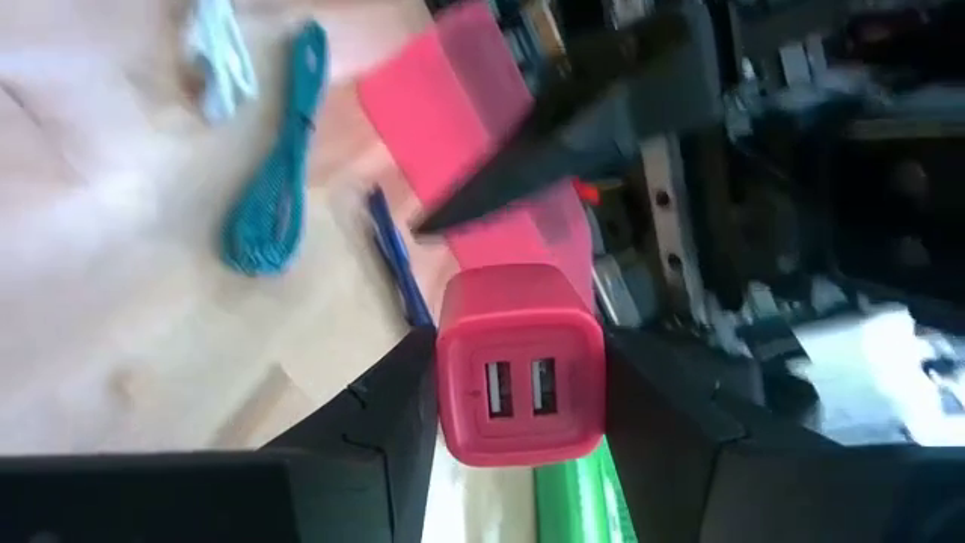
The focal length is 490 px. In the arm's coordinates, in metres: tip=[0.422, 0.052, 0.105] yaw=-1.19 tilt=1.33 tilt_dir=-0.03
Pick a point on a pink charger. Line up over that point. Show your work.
Pink charger: at (519, 362)
Spot straight below the gripper: (189, 459)
Gap right in the picture ≈ -0.012 m (measured in the arm's xy plane; from this camera angle, the point appears right of the landing spot)
Gap up in the picture ≈ -0.010 m (measured in the arm's xy plane; from this camera angle, the point appears above the landing spot)
Picture right, in the arm's axes = (cos(yaw), sin(yaw)) = (cos(-1.19), sin(-1.19)) = (0.372, -0.928)
Picture up, in the arm's axes = (-sin(yaw), cos(yaw)) = (0.928, 0.372)
Move = gap right × picture right + gap up × picture up = -0.012 × (0.372, -0.928) + (-0.010) × (0.928, 0.372) = (-0.014, 0.007) m
New position = tip + move = (0.422, 0.052) + (-0.014, 0.007) = (0.408, 0.059) m
Length of the move = √((-0.014)² + 0.007²) = 0.016 m
Lined up before moving (within 0.02 m)? 0.016 < 0.02, so yes
